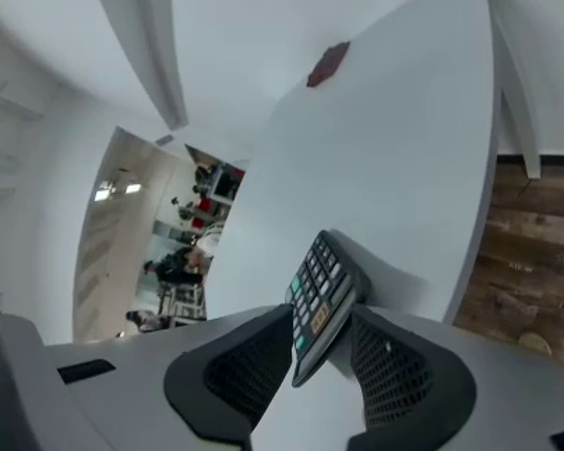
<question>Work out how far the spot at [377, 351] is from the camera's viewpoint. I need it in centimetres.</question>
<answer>8.1 cm</answer>
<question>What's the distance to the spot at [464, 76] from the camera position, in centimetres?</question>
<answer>13.7 cm</answer>
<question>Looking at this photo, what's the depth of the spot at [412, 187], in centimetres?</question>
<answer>17.7 cm</answer>
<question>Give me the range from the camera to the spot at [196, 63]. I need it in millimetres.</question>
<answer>822 mm</answer>
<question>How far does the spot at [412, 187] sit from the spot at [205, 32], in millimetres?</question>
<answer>878 mm</answer>
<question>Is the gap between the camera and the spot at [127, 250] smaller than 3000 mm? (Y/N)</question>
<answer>N</answer>
